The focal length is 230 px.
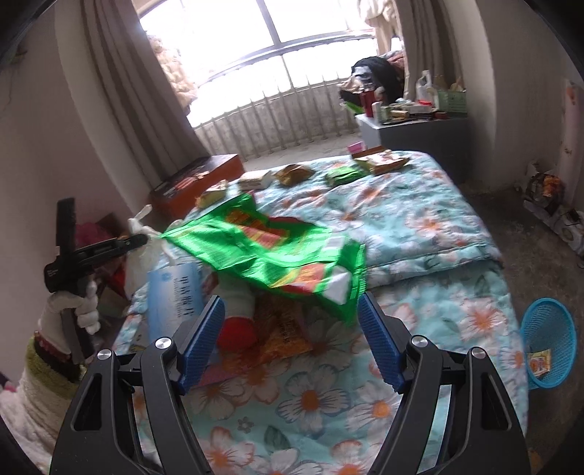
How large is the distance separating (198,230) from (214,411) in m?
0.20

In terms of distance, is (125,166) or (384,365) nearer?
(384,365)

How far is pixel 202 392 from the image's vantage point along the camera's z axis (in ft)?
0.63

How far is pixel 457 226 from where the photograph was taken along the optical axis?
0.23m

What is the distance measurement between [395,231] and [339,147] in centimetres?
182.3

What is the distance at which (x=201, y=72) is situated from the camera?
173.6 centimetres

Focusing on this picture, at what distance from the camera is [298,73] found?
1.72 meters

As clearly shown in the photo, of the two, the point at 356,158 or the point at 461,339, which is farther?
the point at 356,158

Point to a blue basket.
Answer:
(548, 344)

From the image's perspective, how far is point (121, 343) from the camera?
276mm

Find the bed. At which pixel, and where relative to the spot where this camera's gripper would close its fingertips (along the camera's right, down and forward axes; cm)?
(420,219), offset (17.4, -6.7, 13.5)

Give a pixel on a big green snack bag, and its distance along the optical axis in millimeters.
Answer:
(270, 251), 274 millimeters

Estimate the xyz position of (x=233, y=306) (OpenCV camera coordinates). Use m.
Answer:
(-0.054, 0.062, 0.205)

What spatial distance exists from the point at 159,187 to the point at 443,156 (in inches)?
65.43

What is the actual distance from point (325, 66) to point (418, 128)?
143.1cm

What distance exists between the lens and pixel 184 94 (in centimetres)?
147.5

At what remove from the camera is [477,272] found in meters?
0.19

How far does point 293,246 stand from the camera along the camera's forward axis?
0.29 meters

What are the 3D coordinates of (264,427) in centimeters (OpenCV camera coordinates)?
(-2.3, 17.1, 15.4)

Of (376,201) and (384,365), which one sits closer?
(384,365)
